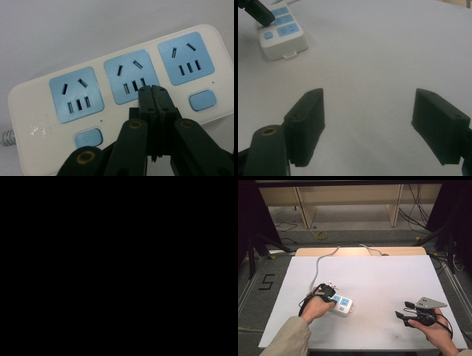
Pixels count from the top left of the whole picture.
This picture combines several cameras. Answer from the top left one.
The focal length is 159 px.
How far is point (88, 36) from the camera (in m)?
0.152
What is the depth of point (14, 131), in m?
0.112
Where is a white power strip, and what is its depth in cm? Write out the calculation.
Location: (129, 99)
Opposite edges: (16, 136), (231, 62)
Span in the image = sqrt((231 - 16)^2 + (136 - 62)^2) = 227 px
Actual span: about 16.4 cm
Distance = focal length * actual span / span in the image = 159 * 16.4 / 227 = 11.5 cm
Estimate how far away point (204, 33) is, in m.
0.120
